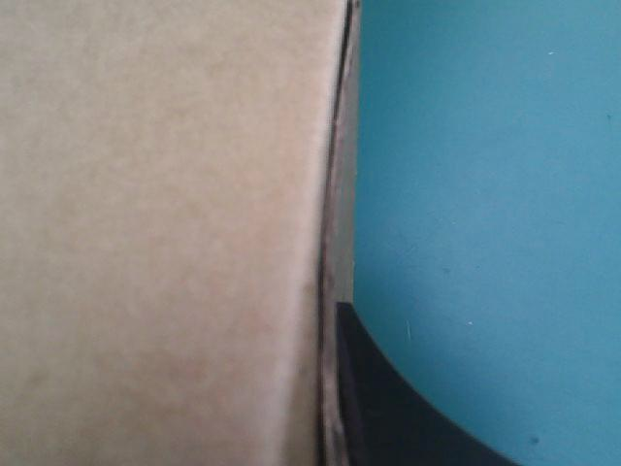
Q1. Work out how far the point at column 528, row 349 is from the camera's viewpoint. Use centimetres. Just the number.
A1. 23.7

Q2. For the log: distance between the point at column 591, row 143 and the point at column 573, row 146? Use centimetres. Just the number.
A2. 0.9

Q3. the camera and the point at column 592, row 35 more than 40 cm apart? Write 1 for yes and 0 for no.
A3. 0

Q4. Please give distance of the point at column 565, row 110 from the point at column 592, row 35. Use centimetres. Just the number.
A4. 5.0

